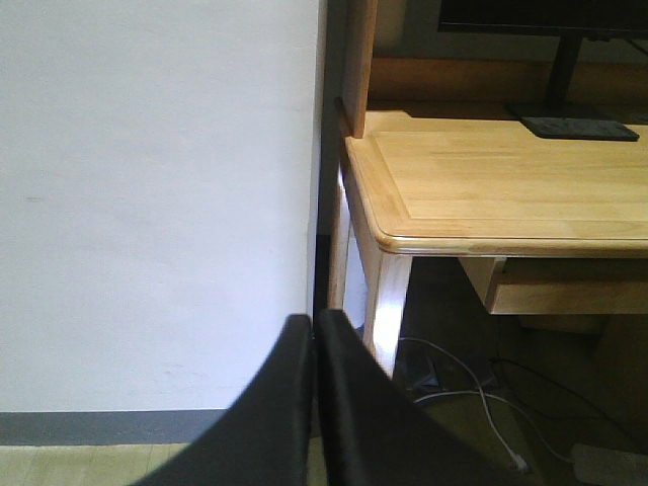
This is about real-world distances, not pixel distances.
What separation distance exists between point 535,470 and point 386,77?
0.914 m

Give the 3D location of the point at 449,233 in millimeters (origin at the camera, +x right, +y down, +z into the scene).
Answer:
(150, 12, 554)

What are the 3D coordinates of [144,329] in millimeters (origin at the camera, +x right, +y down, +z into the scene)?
(-319, 203, 954)

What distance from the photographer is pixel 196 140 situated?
0.777 m

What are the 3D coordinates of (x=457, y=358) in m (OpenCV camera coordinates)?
(0.399, 0.378, 1.392)

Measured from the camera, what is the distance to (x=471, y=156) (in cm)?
74.7

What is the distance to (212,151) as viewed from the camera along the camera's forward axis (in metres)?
0.787

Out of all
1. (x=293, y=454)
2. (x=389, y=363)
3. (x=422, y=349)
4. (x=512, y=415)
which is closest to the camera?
(x=293, y=454)

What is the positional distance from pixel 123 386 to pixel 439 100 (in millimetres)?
853

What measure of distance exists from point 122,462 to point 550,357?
44.62 inches

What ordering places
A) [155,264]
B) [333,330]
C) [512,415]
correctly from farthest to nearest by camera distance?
[512,415] → [155,264] → [333,330]

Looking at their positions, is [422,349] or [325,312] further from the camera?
[422,349]

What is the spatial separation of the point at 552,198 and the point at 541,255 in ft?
0.373

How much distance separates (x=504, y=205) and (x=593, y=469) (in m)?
0.846

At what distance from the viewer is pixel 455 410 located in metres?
1.256

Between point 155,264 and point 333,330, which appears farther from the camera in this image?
point 155,264

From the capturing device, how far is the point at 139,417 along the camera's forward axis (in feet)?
3.488

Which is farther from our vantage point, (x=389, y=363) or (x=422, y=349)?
(x=422, y=349)

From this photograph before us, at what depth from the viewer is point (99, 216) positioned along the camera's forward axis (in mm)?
832

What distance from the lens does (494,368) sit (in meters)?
1.374

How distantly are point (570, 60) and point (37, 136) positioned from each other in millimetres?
897

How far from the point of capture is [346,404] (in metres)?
0.079

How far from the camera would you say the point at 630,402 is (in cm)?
126.8
